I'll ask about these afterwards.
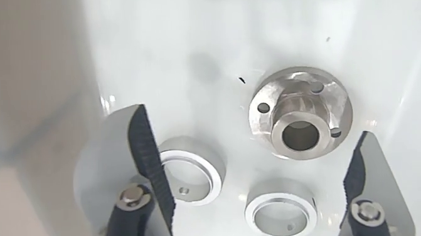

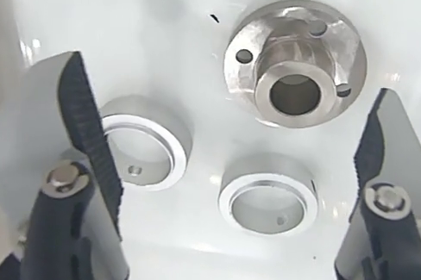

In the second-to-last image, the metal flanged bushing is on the right.
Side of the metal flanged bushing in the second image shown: right.
